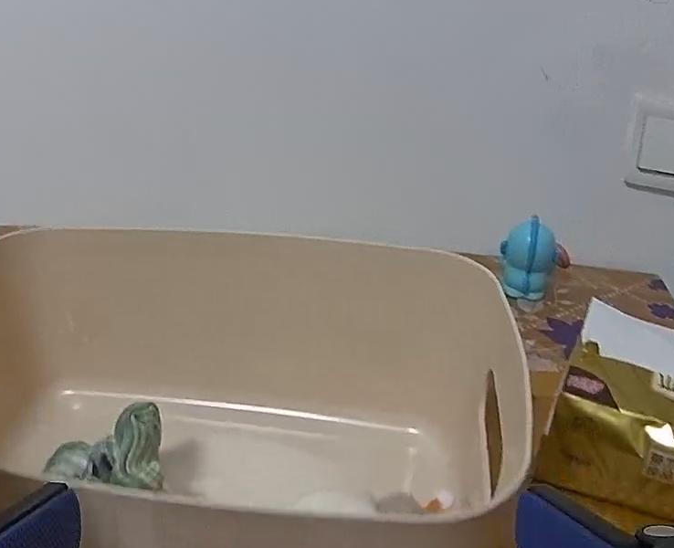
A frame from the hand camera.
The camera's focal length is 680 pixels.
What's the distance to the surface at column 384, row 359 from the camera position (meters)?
about 0.395 m
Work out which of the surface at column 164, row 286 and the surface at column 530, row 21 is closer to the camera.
the surface at column 164, row 286
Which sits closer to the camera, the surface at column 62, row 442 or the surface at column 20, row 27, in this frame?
the surface at column 62, row 442
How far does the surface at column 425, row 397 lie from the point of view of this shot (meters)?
about 0.393 m
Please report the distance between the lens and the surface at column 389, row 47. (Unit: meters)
about 0.592 m
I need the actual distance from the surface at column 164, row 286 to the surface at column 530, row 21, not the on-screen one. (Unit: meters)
about 0.399 m
